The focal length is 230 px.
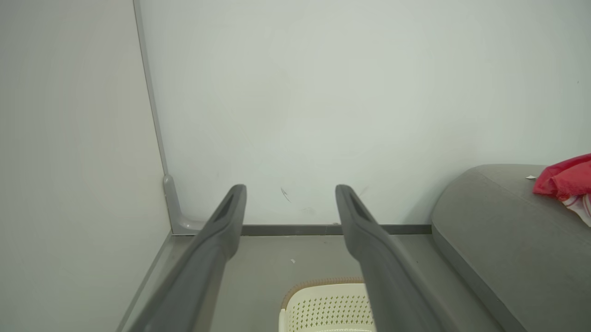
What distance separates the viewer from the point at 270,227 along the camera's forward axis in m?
0.772

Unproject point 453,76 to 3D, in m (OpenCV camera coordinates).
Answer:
(0.415, -0.226, 0.588)

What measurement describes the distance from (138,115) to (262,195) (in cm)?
38.8

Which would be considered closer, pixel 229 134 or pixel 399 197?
pixel 229 134

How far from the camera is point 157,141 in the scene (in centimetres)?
57.2

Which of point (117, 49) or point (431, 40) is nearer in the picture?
point (117, 49)

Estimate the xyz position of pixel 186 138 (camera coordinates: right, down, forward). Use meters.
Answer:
(-0.293, -0.062, 0.607)

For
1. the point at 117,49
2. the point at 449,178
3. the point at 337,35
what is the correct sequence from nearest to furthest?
the point at 117,49 < the point at 337,35 < the point at 449,178

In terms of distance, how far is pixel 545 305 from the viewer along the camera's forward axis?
0.414 m

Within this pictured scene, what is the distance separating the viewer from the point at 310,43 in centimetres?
53.1

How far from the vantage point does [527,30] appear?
0.544 meters

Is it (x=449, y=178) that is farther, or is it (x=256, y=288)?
(x=449, y=178)

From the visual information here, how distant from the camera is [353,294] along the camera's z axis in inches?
19.44

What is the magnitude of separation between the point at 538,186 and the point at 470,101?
0.881ft

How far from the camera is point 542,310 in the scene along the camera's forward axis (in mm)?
417

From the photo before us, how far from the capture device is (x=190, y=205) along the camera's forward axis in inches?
27.54

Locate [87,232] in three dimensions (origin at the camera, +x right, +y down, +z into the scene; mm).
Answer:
(-336, 115, 354)

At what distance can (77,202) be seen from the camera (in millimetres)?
334

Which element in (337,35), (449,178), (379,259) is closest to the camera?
(379,259)

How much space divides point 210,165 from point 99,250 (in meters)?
0.318

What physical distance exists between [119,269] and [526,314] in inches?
33.06

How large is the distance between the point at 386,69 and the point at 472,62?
9.04 inches

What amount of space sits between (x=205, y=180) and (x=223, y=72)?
0.309m
